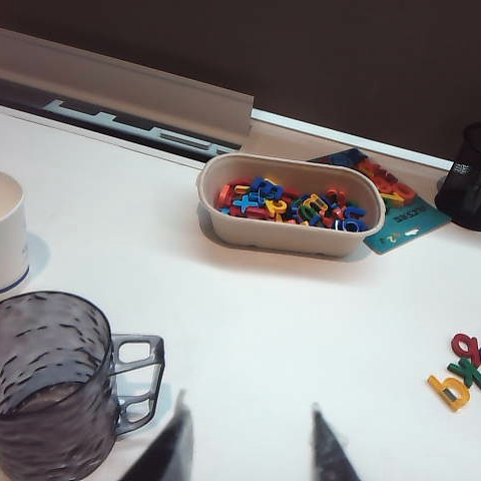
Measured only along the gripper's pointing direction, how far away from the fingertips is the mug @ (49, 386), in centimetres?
Still 14.7 centimetres.
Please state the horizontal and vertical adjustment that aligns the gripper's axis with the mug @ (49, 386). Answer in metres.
Go 0.158 metres left and 0.166 metres down.
